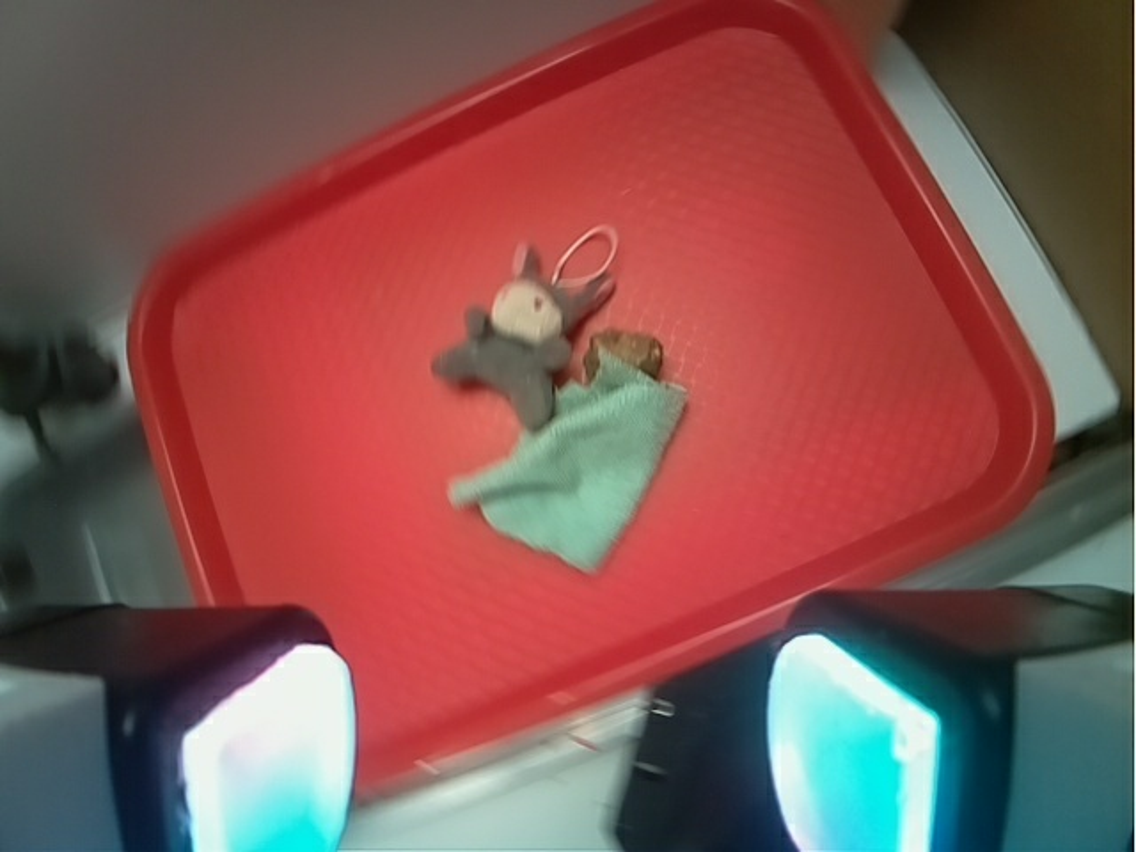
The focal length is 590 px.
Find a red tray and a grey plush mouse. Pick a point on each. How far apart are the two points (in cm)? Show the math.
Red tray: at (865, 426), depth ≈ 26.5 cm
Grey plush mouse: at (515, 350), depth ≈ 26.3 cm
Gap in the image plane ≈ 16.4 cm
Depth gap = 26.5 - 26.3 = 0.2 cm
Straight-line distance = sqrt(gap in the image plane^2 + depth gap^2) = sqrt(16.4^2 + 0.2^2) = 16.4 cm
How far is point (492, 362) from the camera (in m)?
0.27
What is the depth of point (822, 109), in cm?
28.2
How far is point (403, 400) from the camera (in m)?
0.30
